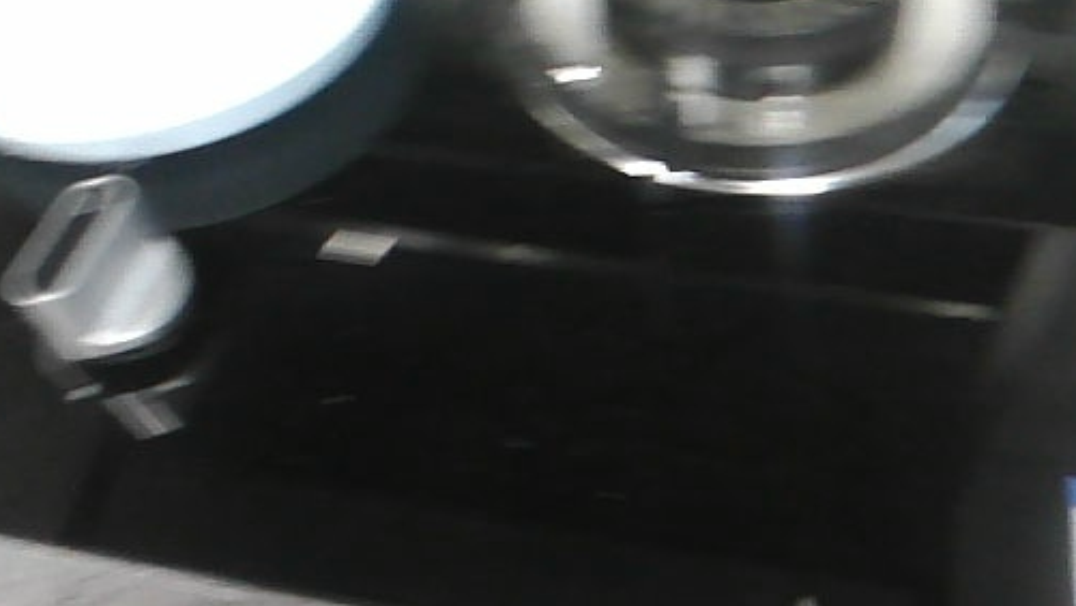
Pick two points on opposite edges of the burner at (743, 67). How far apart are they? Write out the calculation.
Physical size ≈ 16.6 cm
Edge pixels: (516, 67), (1023, 67)
Size in pixels = 1023 − 516 = 507 px
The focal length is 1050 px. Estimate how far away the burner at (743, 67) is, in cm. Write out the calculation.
Depth = focal length × physical size / size in pixels = 1050 × 16.6 / 507 = 34.4 cm
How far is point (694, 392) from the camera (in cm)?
29.6
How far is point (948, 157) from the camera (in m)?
0.332
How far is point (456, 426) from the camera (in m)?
0.295
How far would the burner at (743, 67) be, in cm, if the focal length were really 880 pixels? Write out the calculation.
Depth = focal length × physical size / size in pixels = 880 × 16.6 / 507 = 28.8 cm
